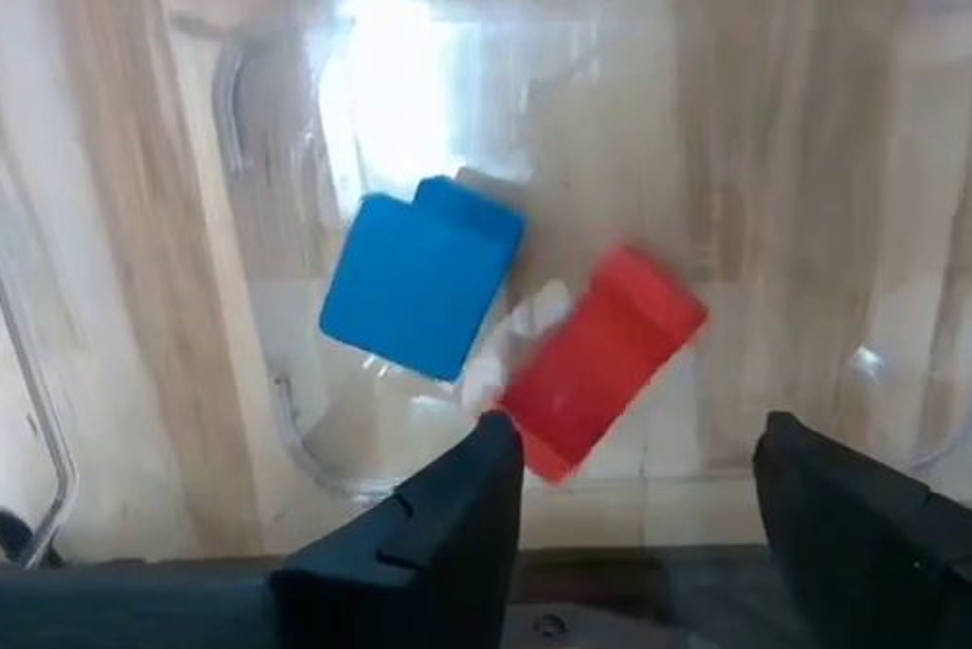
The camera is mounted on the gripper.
If the image were wrongly displayed as its mirror image, which way would one look from the blue block located at x=420, y=274 to find the red block located at x=597, y=361, right or left?
Left

In a mirrored copy of this image, which would be further left, the red block located at x=597, y=361 or the blue block located at x=420, y=274?
The red block

